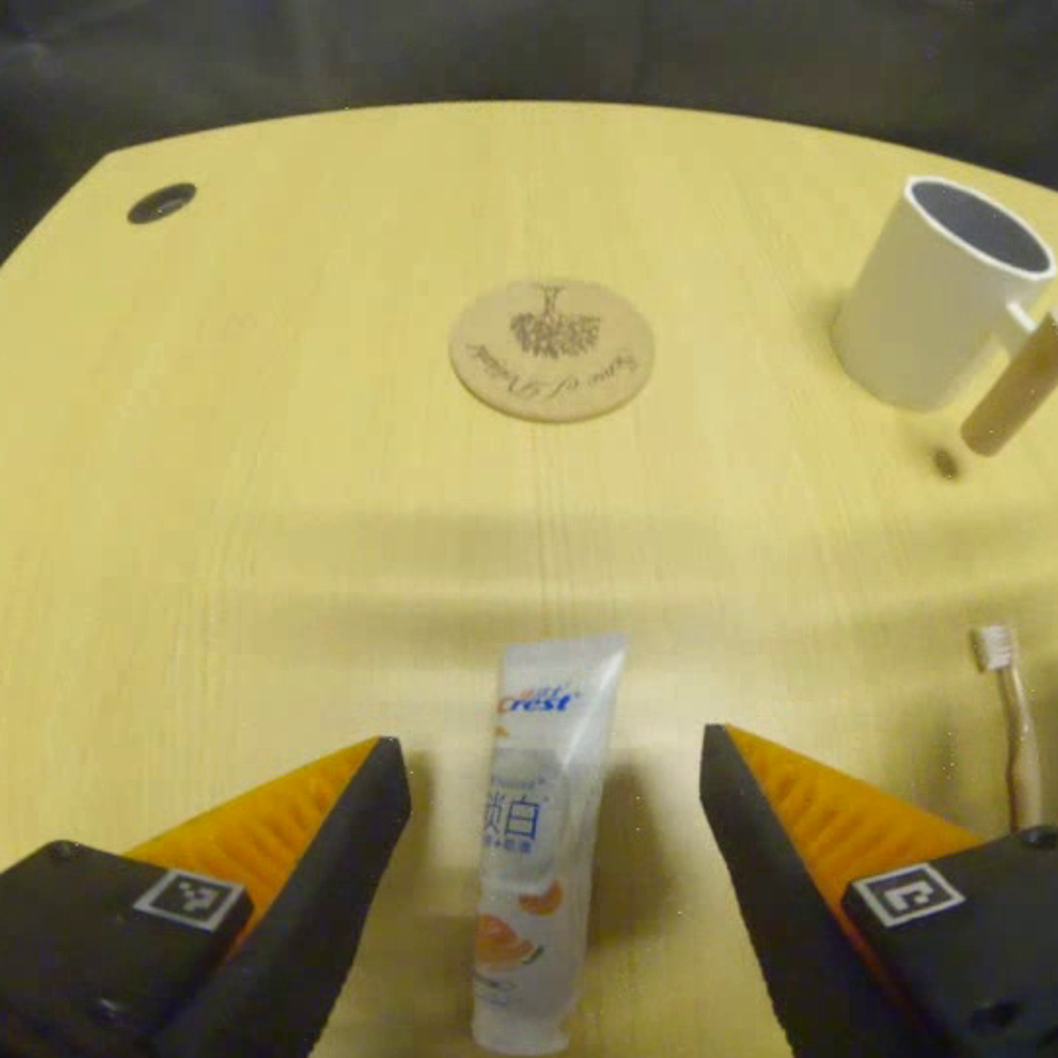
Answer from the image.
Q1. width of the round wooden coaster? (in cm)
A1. 9.7 centimeters.

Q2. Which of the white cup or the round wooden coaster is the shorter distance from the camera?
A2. The white cup.

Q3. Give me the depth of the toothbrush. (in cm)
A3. 20.3 centimeters.

